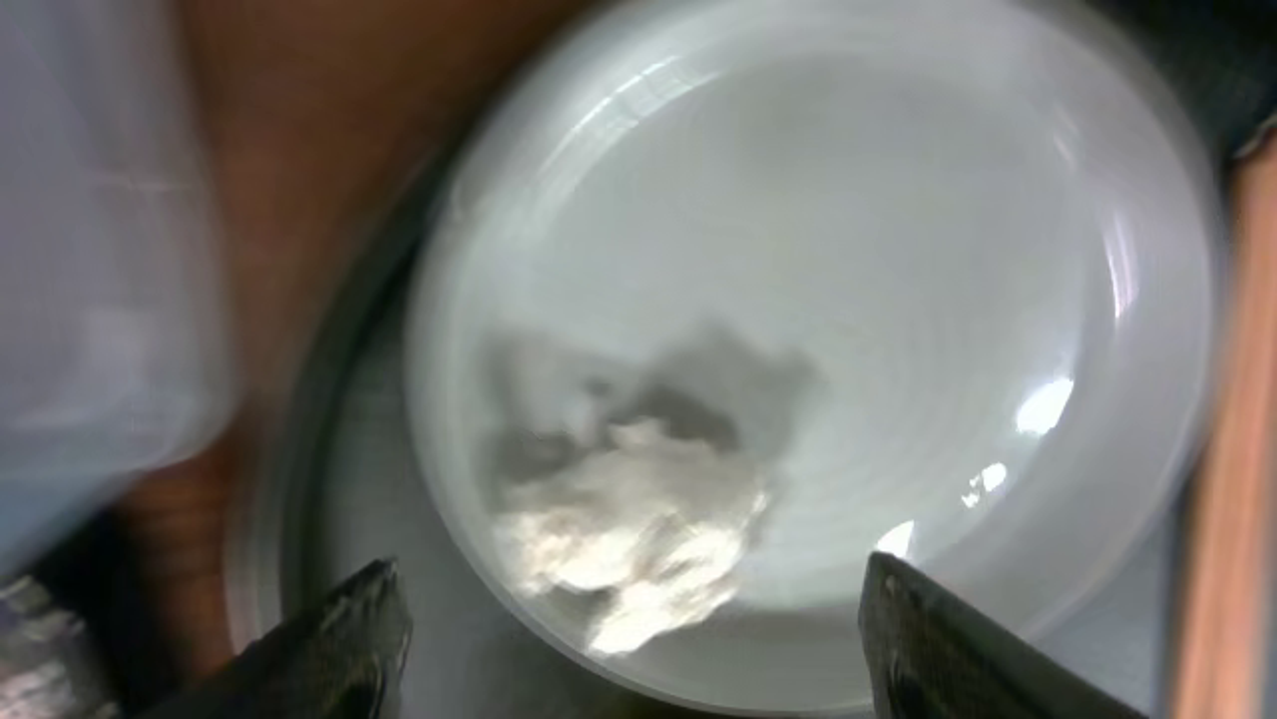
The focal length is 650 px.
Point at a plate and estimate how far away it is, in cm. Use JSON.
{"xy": [827, 228], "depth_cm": 16.8}
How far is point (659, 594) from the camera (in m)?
0.189
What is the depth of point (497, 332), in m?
0.168
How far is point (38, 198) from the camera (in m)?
0.158
